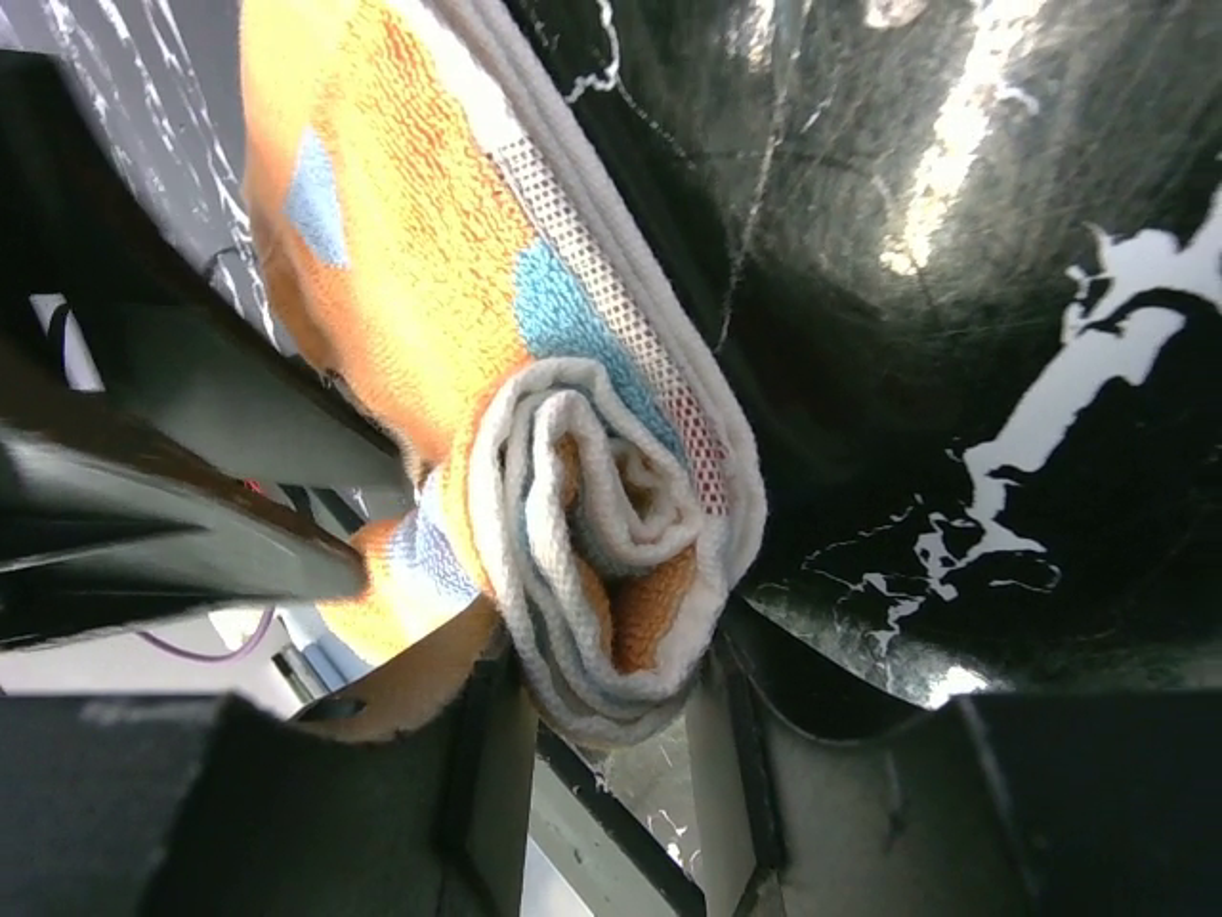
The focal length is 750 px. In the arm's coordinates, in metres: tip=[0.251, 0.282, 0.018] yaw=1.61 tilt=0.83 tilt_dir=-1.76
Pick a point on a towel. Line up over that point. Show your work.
Towel: pixel (503, 323)
Where the gripper would land: (651, 534)
Offset right in the image ≈ -0.011 m
Offset up in the image ≈ 0.053 m
Image right, in the arm's axes = (cos(yaw), sin(yaw)) = (cos(1.61), sin(1.61)) = (-0.039, 0.999)
Image up, in the arm's axes = (-sin(yaw), cos(yaw)) = (-0.999, -0.039)
Move = offset right × image right + offset up × image up = -0.011 × (-0.039, 0.999) + 0.053 × (-0.999, -0.039) = (-0.053, -0.013) m
New position = tip + move = (0.251, 0.282) + (-0.053, -0.013) = (0.198, 0.269) m
Distance to move = √((-0.053)² + (-0.013)²) = 0.055 m
Lined up already (within 0.02 m)? 0.055 ≥ 0.02, so no
